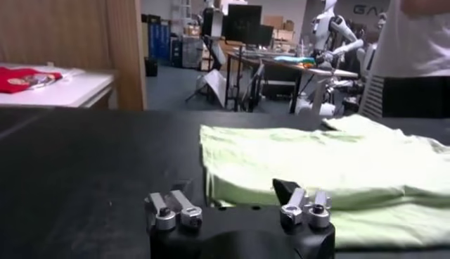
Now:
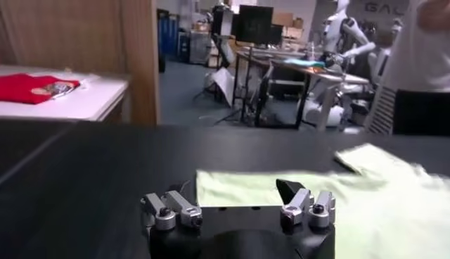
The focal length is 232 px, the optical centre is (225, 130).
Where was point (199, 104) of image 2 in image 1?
[191, 106]
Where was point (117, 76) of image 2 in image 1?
[102, 71]
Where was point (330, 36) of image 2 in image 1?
[319, 34]
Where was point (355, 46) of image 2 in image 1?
[344, 43]
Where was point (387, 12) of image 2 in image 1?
[375, 14]
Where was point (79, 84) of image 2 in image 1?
[60, 77]
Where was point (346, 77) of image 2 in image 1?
[336, 71]
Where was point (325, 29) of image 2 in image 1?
[314, 28]
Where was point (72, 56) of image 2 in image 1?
[56, 54]
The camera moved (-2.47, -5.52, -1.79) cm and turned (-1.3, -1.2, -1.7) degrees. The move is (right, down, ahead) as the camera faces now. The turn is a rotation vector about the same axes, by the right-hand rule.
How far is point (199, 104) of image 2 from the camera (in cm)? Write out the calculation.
Same point in image 1: (191, 106)
Lens distortion: small
Corrected for the turn = (191, 106) rotated by (1.3, 1.2, 1.7) degrees = (197, 100)
Parallax in y = 100 - 104 = -4 px, too small to triangulate
Depth by eye: about 326.0 cm
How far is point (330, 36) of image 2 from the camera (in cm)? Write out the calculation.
Same point in image 1: (319, 34)
Lens distortion: small
Corrected for the turn = (319, 34) rotated by (1.3, 1.2, 1.7) degrees = (329, 30)
Parallax in y = 30 - 36 = -6 px, too small to triangulate
Depth by eye: about 262.0 cm
